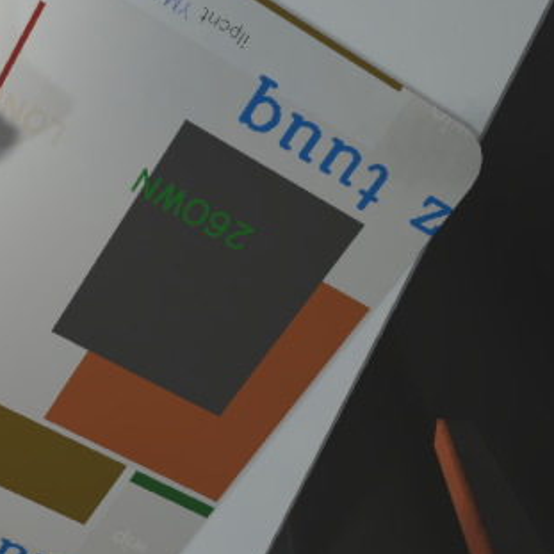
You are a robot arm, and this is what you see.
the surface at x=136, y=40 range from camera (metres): 0.207
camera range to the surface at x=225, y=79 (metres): 0.213
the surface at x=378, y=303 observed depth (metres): 0.249
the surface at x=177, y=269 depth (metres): 0.238
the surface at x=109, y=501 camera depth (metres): 0.274
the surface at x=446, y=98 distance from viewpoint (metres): 0.222
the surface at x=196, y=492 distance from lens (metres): 0.275
